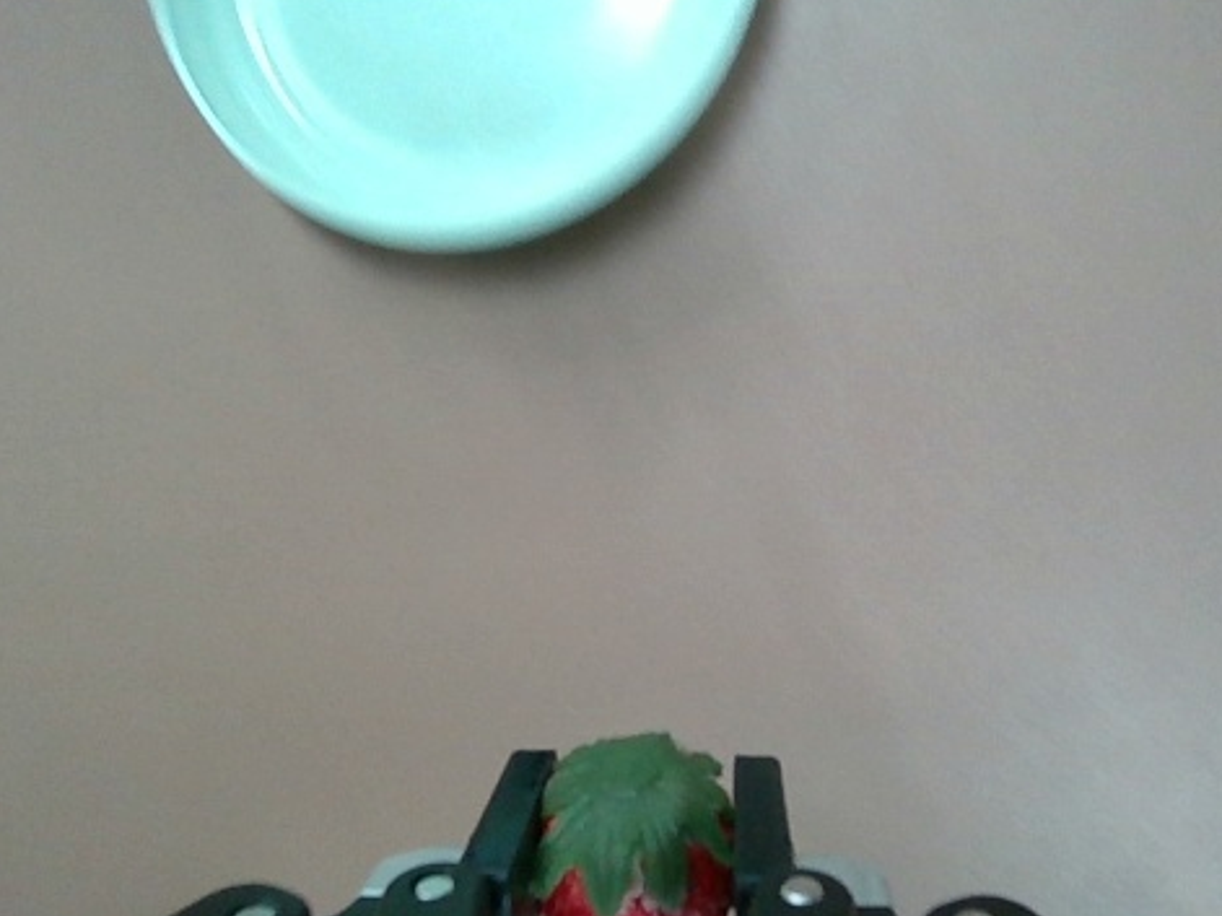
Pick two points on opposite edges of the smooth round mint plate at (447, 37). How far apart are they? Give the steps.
Real span: about 18.2 cm
Opposite edges: (164, 44), (738, 44)
Span in the image = 738 - 164 = 574 px
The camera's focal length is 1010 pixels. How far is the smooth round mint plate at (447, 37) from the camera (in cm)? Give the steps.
Depth = focal length * real span / span in the image = 1010 * 18.2 / 574 = 32.0 cm
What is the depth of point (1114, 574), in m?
0.309
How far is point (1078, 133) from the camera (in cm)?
29.9
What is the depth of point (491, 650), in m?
0.342
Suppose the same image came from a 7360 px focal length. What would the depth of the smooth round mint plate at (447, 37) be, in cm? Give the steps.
Depth = focal length * real span / span in the image = 7360 * 18.2 / 574 = 233.4 cm
